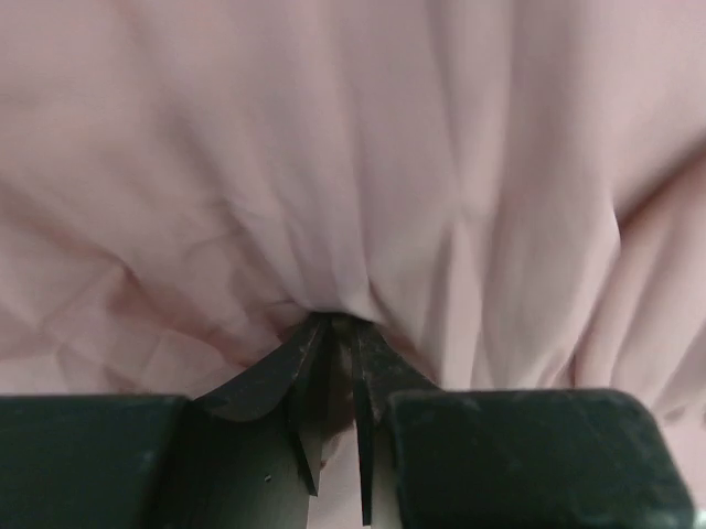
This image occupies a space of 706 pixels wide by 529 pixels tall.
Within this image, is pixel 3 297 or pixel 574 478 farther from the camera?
pixel 3 297

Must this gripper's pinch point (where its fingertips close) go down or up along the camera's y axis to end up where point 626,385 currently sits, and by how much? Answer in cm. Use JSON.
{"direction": "down", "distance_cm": 2.5}

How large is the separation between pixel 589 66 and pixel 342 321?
0.099 metres

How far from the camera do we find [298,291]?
13.7 cm

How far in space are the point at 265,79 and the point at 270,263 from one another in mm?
52

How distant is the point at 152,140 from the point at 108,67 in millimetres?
19

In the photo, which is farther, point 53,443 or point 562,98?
point 562,98

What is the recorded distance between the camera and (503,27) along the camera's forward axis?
10.3 centimetres

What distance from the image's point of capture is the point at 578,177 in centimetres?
11.8

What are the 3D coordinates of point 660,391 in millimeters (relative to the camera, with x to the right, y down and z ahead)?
(110, 44, 154)

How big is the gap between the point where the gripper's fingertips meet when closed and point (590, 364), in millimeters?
91

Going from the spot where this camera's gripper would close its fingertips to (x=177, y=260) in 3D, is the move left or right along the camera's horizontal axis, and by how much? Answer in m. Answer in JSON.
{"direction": "left", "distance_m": 0.048}

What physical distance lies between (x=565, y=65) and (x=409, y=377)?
0.085m

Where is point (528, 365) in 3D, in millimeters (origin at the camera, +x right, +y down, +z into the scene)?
(60, 33, 149)

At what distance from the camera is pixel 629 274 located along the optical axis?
14.0 centimetres

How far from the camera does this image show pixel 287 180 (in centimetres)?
11.9

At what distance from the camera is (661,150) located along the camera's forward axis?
4.78 inches

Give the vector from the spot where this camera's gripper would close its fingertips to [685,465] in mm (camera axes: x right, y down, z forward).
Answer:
(136, 61, 19)

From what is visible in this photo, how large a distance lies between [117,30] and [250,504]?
0.107 meters

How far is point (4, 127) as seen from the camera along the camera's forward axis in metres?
0.105

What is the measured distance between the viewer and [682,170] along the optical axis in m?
0.123

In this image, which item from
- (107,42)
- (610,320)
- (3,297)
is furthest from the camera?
(610,320)

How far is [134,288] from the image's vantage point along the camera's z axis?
0.135m

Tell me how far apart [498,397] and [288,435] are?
54mm

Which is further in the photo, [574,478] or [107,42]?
[107,42]

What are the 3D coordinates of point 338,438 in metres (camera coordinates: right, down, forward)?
(-0.006, 0.059, 0.151)

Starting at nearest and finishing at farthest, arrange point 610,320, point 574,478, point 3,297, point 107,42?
point 574,478 < point 107,42 < point 3,297 < point 610,320
